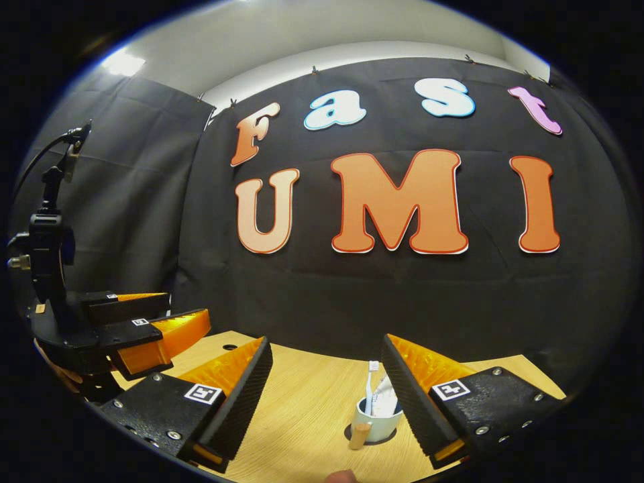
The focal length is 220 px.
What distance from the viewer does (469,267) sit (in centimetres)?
42.6

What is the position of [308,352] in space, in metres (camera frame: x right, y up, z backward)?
(-0.045, -0.411, -0.614)

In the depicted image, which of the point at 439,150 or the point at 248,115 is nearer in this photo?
the point at 439,150

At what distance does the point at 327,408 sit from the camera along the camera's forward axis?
31.3cm

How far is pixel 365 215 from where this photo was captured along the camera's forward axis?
0.551m

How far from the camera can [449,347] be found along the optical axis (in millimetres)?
435

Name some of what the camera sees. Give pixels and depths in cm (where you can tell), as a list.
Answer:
- white toothbrush [369, 400]
- wooden table [300, 409]: 30.8 cm
- dark round coaster [368, 441]

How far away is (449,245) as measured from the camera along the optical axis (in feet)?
1.480

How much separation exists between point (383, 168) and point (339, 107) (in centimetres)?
36.2

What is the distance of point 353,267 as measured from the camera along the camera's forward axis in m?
0.562

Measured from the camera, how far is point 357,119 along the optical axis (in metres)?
0.603

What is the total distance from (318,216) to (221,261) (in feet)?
1.536

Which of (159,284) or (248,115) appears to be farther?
(248,115)

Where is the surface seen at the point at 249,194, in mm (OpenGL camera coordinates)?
(-271, 201, -761)

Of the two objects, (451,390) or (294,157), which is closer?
(451,390)

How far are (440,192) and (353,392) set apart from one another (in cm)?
59.0

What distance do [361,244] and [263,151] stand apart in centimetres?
57.7

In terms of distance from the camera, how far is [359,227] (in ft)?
1.824
